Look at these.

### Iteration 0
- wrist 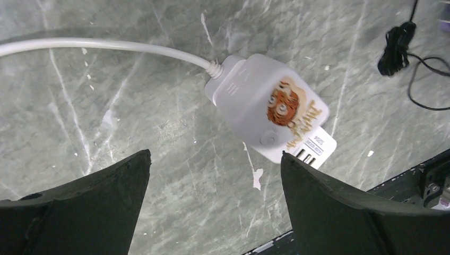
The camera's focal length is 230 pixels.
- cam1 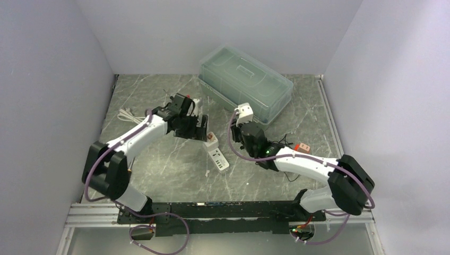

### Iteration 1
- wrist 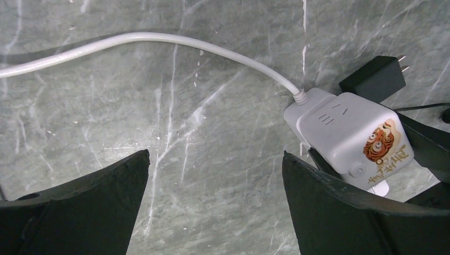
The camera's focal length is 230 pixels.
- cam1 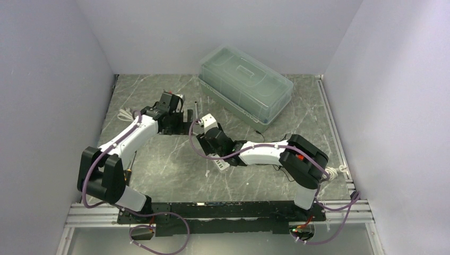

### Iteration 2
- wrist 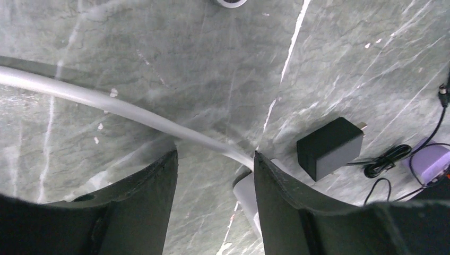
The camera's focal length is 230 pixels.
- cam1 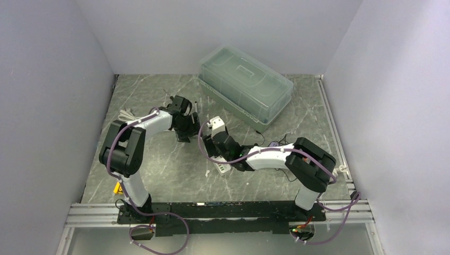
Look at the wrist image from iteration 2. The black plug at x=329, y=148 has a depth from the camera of 18.3 centimetres.
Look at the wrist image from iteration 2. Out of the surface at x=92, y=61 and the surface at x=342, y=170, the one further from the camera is the surface at x=342, y=170.
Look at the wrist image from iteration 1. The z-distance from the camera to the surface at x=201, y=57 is 21.3 centimetres.
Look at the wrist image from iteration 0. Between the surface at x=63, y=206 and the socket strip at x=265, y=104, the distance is 11.3 centimetres.
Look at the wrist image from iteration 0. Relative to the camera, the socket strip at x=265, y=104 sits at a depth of 14.5 centimetres.
